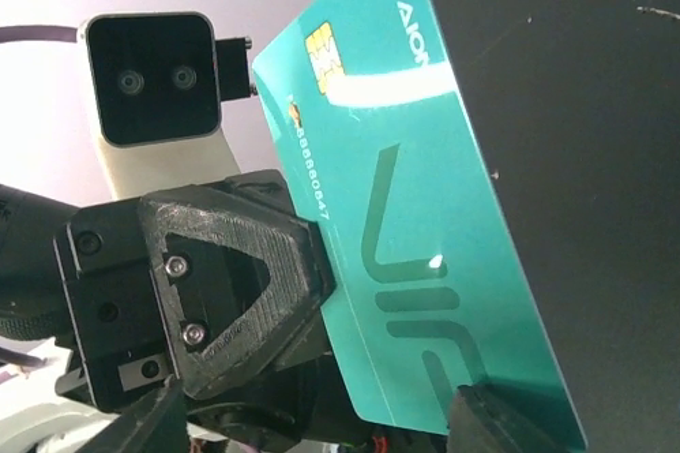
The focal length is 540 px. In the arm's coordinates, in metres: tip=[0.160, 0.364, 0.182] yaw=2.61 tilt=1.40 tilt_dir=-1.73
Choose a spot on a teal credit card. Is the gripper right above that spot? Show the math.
Teal credit card: at (429, 314)
Spot straight below the gripper: (420, 432)
Error right in the picture ≈ 0.019 m
Error up in the picture ≈ 0.013 m
Picture right, in the arm's axes = (cos(yaw), sin(yaw)) = (cos(2.61), sin(2.61)) = (-0.862, 0.507)
Picture up, in the arm's axes = (-sin(yaw), cos(yaw)) = (-0.507, -0.862)
Move = error right × picture right + error up × picture up = 0.019 × (-0.862, 0.507) + 0.013 × (-0.507, -0.862) = (-0.023, -0.002) m
New position = tip + move = (0.160, 0.364) + (-0.023, -0.002) = (0.137, 0.362) m
Distance to move = √((-0.023)² + (-0.002)²) = 0.023 m
Lined up (within 0.02 m)? 0.023 ≥ 0.02, so no
